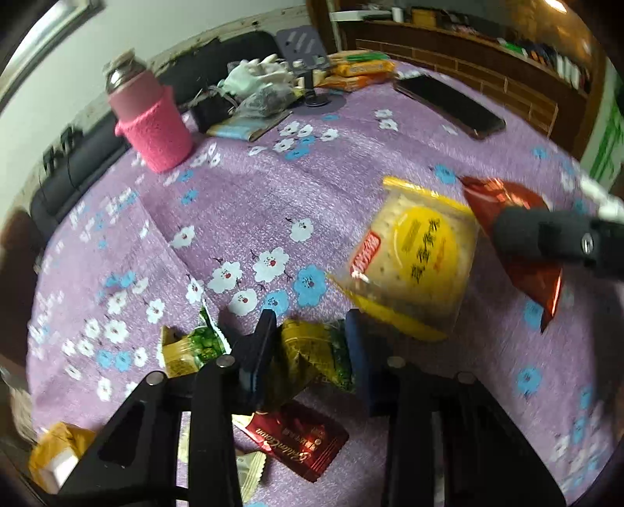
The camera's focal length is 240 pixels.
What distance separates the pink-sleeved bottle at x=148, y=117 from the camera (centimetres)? 20.1 centimetres
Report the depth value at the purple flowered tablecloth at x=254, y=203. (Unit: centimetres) 19.5 centimetres
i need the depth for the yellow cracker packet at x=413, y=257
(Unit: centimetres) 12.4 centimetres
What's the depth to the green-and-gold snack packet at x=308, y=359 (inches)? 3.8 inches
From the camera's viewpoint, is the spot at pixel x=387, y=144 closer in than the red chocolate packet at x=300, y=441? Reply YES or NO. NO
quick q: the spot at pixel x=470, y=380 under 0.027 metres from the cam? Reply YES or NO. NO
